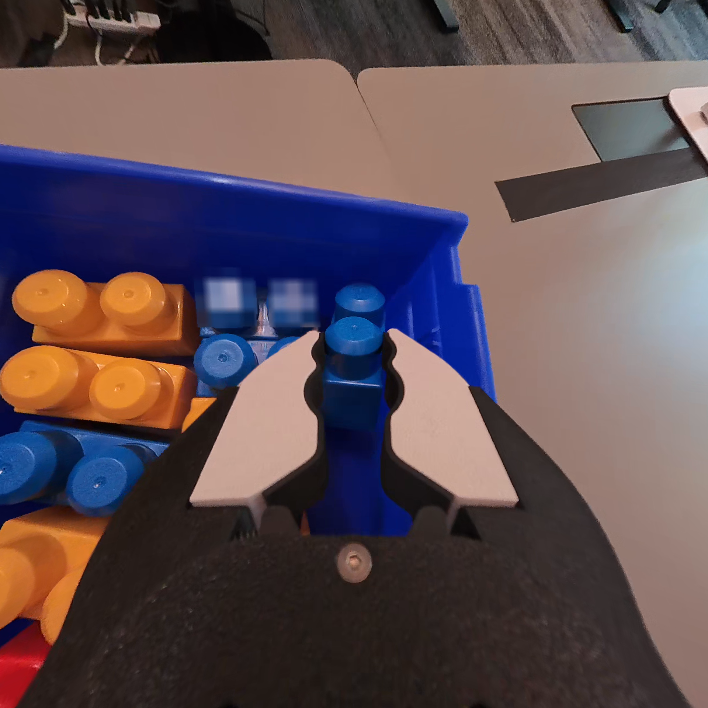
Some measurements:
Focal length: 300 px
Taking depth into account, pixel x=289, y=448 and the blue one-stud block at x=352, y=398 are 3 inches apart.
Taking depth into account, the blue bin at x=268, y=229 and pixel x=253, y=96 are 8 inches apart.
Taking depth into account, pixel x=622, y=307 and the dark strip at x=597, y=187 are 6 inches apart.
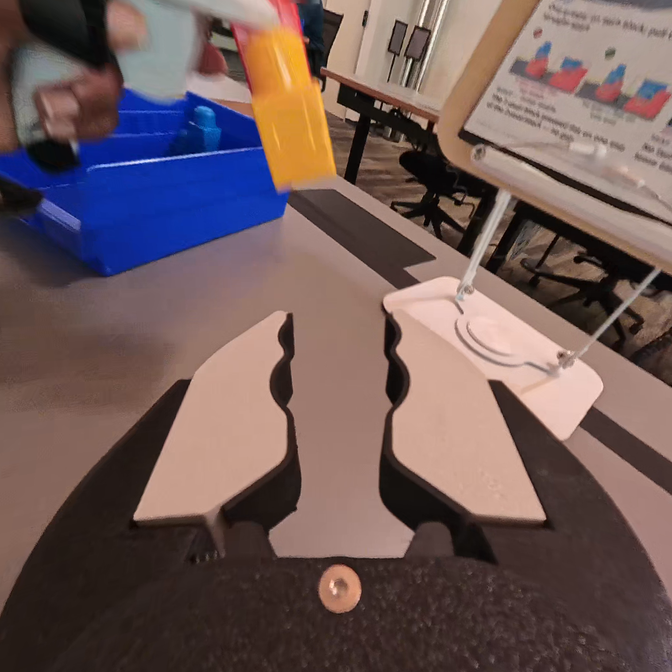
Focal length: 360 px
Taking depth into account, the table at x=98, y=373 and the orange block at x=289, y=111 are 8 inches apart.
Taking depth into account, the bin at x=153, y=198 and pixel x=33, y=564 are 13 inches apart.
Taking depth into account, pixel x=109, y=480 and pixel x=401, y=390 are 3 inches apart.
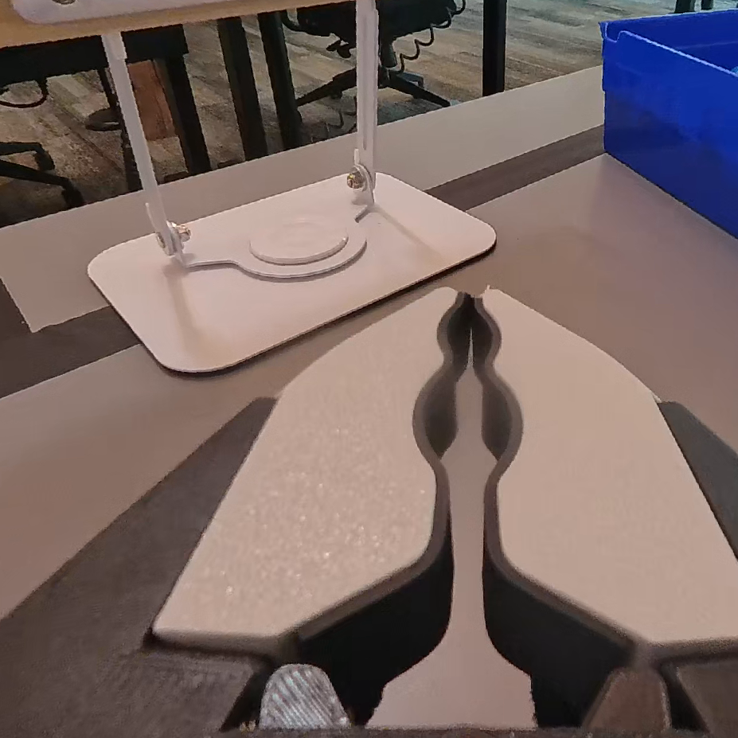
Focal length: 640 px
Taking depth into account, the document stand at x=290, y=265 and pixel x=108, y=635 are 14 inches apart.
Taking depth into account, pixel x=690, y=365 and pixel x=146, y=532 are 12 inches apart.
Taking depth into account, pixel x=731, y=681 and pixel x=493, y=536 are 1 inch apart.
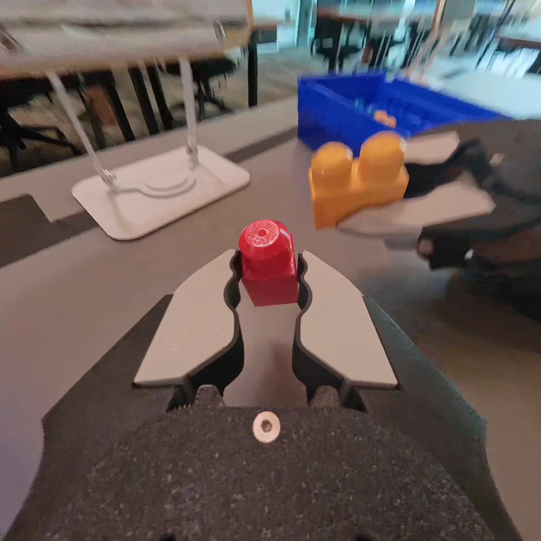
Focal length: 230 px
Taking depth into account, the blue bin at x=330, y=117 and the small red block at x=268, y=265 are 14 inches apart.
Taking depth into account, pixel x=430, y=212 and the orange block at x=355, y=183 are 2 inches apart.
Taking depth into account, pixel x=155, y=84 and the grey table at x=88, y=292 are 57 inches apart.
